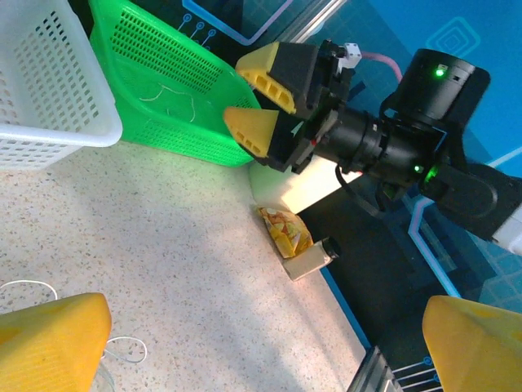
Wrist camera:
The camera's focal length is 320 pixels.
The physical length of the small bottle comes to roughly 4.4 in.
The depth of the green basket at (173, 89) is 25.6 in.
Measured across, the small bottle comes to 1.6 in.
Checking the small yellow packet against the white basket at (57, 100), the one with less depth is the white basket.
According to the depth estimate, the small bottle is 22.6 in from the camera.
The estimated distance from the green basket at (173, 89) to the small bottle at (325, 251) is 17.4 in.
